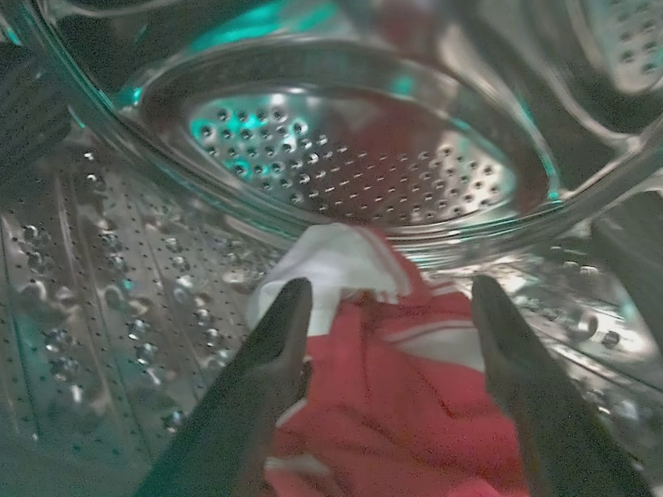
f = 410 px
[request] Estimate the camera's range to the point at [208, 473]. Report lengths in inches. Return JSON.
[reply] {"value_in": 2.5}
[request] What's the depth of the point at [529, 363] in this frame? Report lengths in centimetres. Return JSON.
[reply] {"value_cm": 7.2}
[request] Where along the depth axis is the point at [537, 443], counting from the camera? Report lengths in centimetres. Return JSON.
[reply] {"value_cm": 6.2}
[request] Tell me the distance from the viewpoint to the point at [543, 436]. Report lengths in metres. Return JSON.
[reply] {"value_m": 0.061}
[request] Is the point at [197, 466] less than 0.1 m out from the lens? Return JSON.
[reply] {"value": true}
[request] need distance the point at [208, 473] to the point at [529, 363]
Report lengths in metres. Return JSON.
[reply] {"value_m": 0.056}
